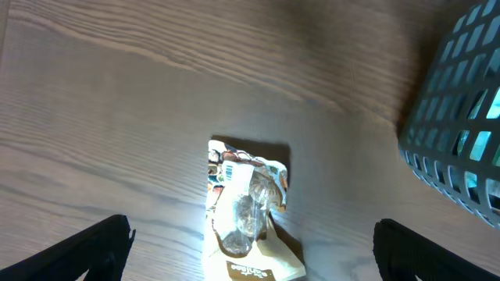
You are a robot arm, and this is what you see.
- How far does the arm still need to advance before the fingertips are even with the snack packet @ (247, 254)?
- 0.168 m
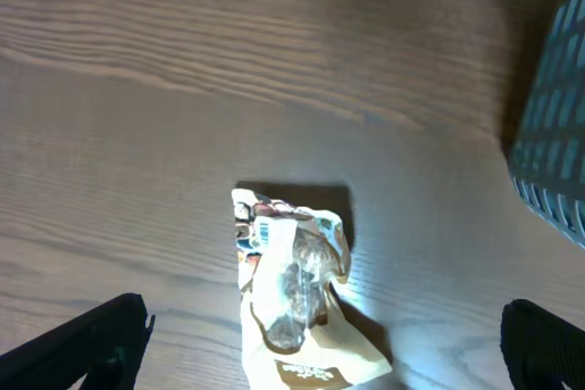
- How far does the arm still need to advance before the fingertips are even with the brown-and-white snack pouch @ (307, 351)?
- 0.168 m
